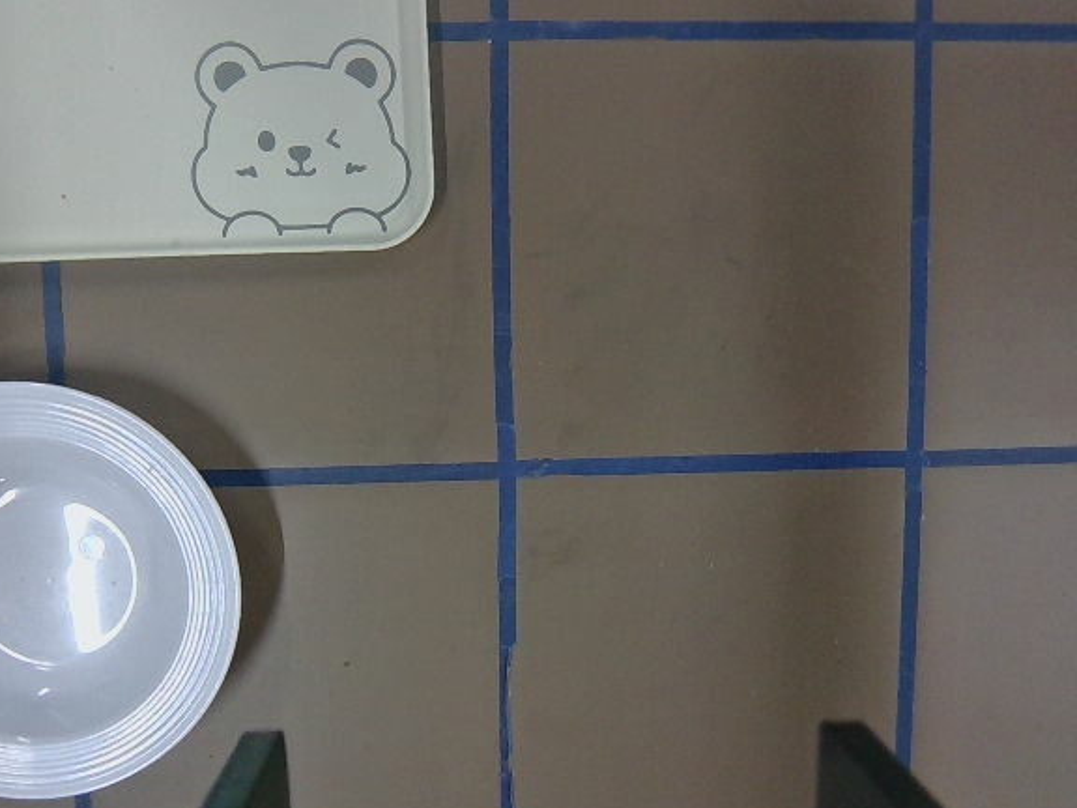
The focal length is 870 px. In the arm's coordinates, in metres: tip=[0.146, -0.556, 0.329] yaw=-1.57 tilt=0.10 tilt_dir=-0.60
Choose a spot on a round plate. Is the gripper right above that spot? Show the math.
Round plate: pixel (60, 591)
Going straight down, the gripper lands at: (474, 515)
Error right in the picture ≈ -0.230 m
Error up in the picture ≈ -0.037 m
Picture right, in the arm's axes = (cos(yaw), sin(yaw)) = (cos(-1.57), sin(-1.57)) = (0.001, -1.000)
Picture up, in the arm's axes = (-sin(yaw), cos(yaw)) = (1.000, 0.001)
Move = error right × picture right + error up × picture up = -0.230 × (0.001, -1.000) + (-0.037) × (1.000, 0.001) = (-0.037, 0.230) m
Target = tip + move = (0.146, -0.556) + (-0.037, 0.230) = (0.109, -0.326) m
Length of the move = √((-0.037)² + 0.230²) = 0.233 m
Lined up (within 0.02 m)? 0.233 ≥ 0.02, so no
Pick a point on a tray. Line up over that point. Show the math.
Tray: pixel (101, 118)
Going straight down, the gripper lands at: (474, 515)
Error right in the picture ≈ -0.192 m
Error up in the picture ≈ 0.216 m
Picture right, in the arm's axes = (cos(yaw), sin(yaw)) = (cos(-1.57), sin(-1.57)) = (0.001, -1.000)
Picture up, in the arm's axes = (-sin(yaw), cos(yaw)) = (1.000, 0.001)
Move = error right × picture right + error up × picture up = -0.192 × (0.001, -1.000) + 0.216 × (1.000, 0.001) = (0.216, 0.192) m
Target = tip + move = (0.146, -0.556) + (0.216, 0.192) = (0.362, -0.364) m
Length of the move = √(0.216² + 0.192²) = 0.289 m
Lined up to begin with (within 0.02 m)? 0.289 ≥ 0.02, so no
